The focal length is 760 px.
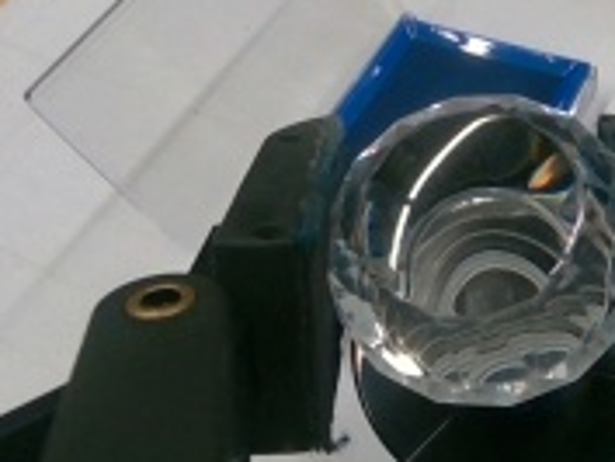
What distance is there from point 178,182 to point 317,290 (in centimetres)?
20.9

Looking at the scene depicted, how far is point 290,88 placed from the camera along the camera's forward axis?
0.980 ft

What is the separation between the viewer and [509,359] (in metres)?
0.084

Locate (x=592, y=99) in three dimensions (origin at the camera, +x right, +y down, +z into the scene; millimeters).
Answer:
(113, -52, 285)

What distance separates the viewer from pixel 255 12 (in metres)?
0.279

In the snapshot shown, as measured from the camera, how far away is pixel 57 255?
1.037ft

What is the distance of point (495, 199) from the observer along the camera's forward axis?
0.296 feet

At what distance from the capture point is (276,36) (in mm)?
287

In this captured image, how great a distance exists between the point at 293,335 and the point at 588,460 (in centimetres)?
4.7

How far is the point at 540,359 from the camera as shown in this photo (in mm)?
84

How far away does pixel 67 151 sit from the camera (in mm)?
349

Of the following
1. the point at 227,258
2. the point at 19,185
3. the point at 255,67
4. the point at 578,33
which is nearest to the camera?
the point at 227,258

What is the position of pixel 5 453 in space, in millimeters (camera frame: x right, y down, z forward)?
(-28, 21, 76)

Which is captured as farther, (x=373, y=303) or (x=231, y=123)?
(x=231, y=123)

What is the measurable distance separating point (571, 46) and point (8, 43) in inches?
10.91

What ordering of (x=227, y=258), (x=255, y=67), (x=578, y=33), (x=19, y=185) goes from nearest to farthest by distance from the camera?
(x=227, y=258) < (x=255, y=67) < (x=578, y=33) < (x=19, y=185)

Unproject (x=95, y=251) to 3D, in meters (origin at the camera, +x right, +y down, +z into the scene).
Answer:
(-0.081, 0.008, 0.312)

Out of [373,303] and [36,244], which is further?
[36,244]

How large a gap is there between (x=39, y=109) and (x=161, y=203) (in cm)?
6.5

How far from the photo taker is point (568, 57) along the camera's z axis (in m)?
0.303

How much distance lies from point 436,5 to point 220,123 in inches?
4.94

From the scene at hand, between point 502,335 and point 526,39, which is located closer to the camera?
point 502,335
